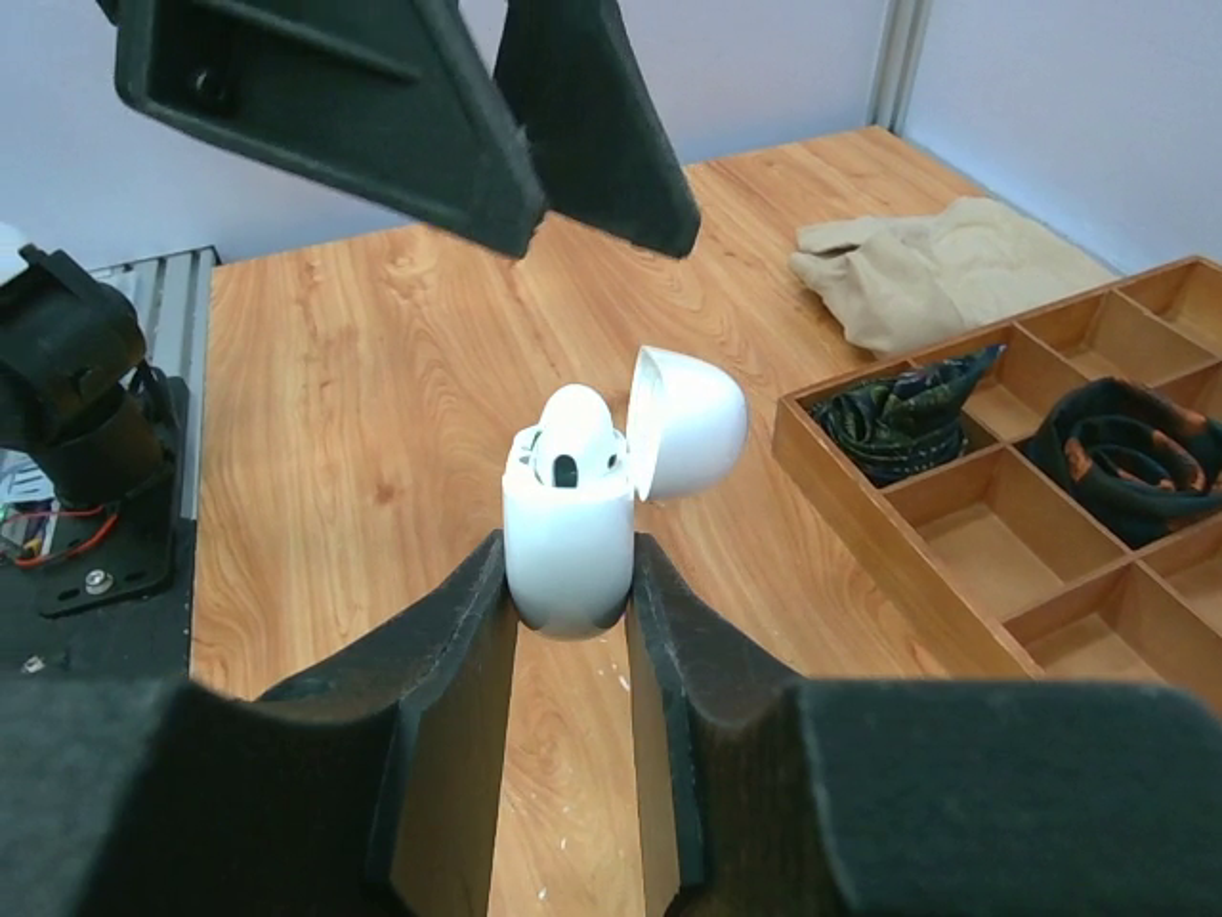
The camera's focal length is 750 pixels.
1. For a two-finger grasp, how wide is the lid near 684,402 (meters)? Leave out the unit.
0.019
